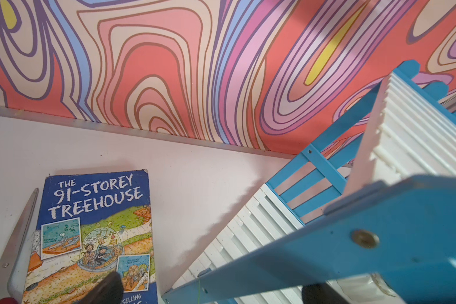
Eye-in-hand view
| left/right shift for the book @ (92,242) | 14.4 cm to the left |
